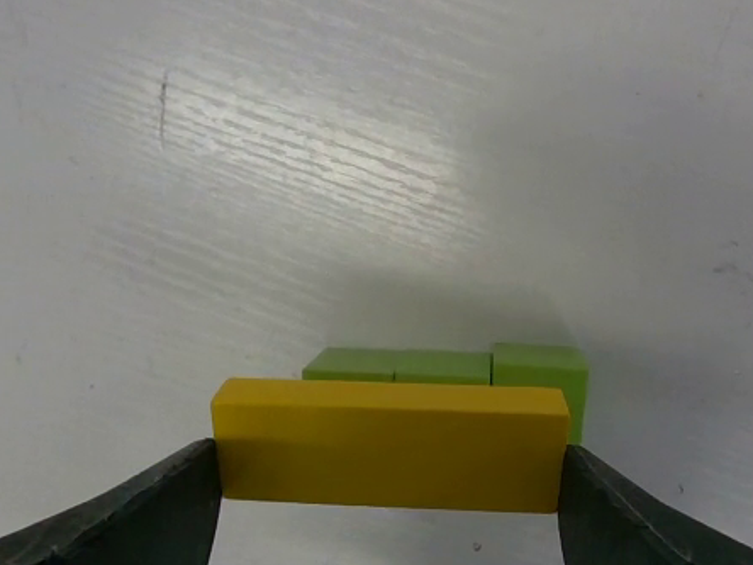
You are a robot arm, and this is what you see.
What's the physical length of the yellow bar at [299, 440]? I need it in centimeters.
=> Around 7.3cm long.
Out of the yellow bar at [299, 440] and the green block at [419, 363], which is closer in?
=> Going with the yellow bar.
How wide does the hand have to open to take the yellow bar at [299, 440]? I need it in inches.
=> Best guess: 1.0in.
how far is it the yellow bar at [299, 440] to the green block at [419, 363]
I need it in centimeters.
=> The distance is about 5.4cm.
